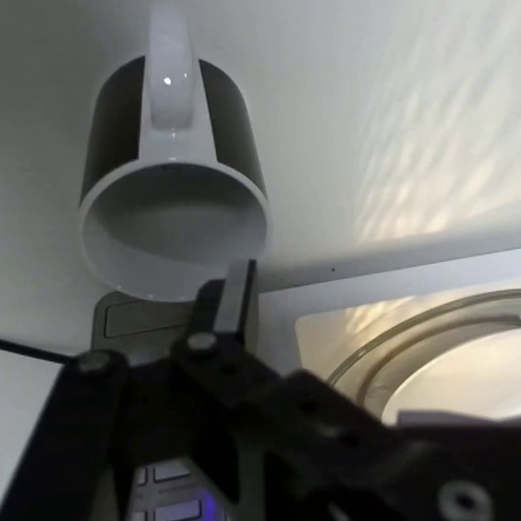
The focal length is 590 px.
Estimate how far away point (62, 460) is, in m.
0.084
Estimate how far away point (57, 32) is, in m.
0.299
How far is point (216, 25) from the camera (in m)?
0.311
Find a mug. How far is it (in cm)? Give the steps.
Location: (174, 204)
Opposite edges: (162, 301), (196, 58)
Size in the image = sqrt((196 - 162)^2 + (301 - 58)^2) = 245 px
Physical size ≈ 12.4 cm
Distance = focal length * physical size / size in the image = 590 * 12.4 / 245 = 29.9 cm
